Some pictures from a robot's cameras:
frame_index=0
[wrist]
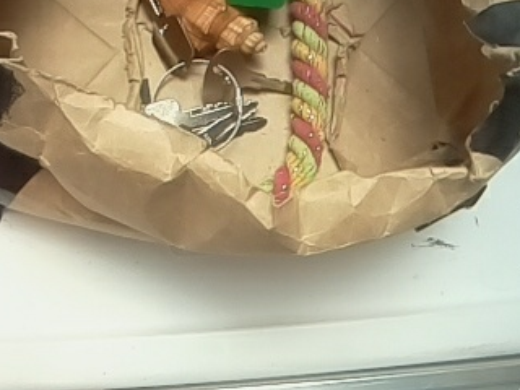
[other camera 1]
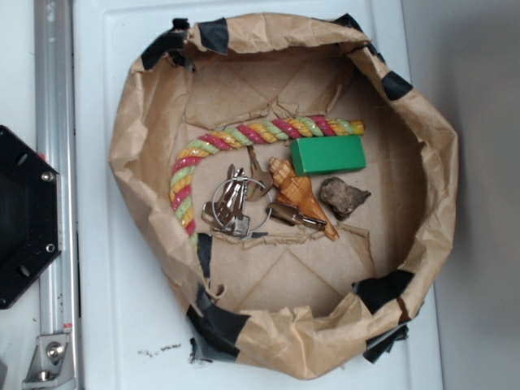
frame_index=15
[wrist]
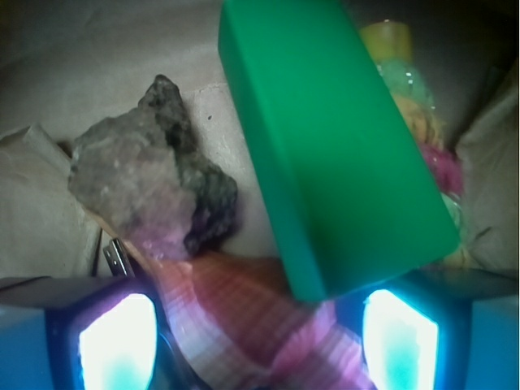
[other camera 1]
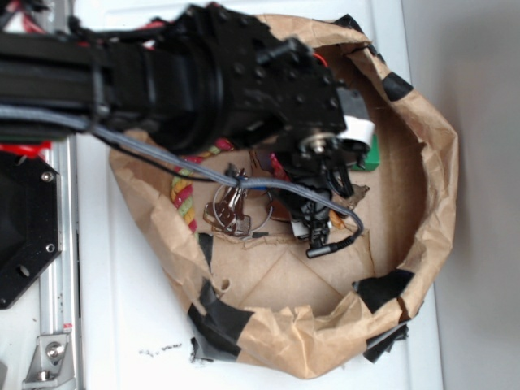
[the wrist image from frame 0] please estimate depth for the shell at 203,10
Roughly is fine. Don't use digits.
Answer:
twenty-eight centimetres
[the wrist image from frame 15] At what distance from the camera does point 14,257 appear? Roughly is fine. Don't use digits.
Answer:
seven centimetres
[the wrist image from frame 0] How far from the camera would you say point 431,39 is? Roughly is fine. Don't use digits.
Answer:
thirty centimetres
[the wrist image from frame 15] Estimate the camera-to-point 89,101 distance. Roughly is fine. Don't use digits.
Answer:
six centimetres
